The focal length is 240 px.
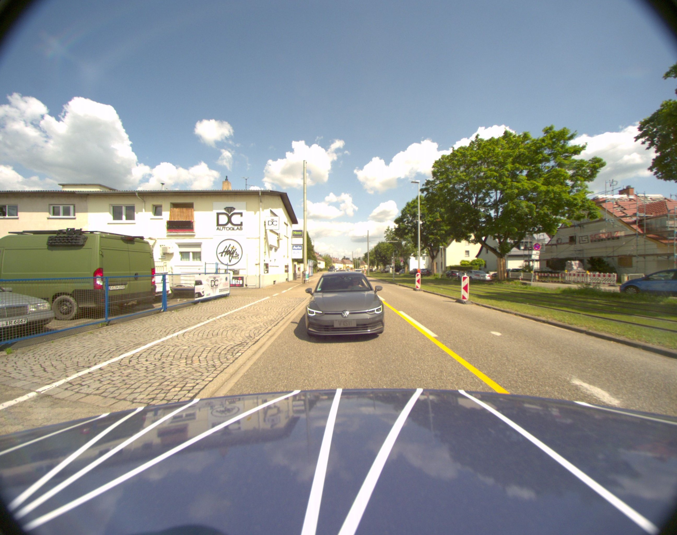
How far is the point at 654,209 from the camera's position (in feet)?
79.2

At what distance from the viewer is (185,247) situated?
59.4ft

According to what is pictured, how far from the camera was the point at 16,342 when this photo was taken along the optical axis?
14.1ft

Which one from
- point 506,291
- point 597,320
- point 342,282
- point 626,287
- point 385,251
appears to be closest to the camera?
point 342,282

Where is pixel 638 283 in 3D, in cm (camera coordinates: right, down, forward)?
(1548, 67, 1232)

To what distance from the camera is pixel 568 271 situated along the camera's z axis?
25.9 metres

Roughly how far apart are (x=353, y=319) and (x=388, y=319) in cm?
308

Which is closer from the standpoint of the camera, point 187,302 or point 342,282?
point 342,282

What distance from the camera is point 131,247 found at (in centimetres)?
783

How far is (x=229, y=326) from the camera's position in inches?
265

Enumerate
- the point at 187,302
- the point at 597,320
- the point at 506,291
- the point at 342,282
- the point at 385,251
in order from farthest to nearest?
1. the point at 385,251
2. the point at 506,291
3. the point at 187,302
4. the point at 597,320
5. the point at 342,282

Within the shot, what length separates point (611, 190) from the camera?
82.5 feet

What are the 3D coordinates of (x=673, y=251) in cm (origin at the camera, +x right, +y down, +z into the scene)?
(3088, -172, 2199)

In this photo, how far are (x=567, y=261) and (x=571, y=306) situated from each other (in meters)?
25.5

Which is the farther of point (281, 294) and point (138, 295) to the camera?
point (281, 294)

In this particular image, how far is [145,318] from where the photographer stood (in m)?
7.68

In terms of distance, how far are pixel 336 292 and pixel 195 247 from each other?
15.0 metres

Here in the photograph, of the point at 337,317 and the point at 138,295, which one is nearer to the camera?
the point at 337,317

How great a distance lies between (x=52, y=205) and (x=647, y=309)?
35455mm

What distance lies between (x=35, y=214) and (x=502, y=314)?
3076 cm

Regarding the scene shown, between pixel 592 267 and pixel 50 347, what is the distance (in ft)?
128

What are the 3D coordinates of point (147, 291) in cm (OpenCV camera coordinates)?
(-598, 68, 741)

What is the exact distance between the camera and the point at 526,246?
42.3 m
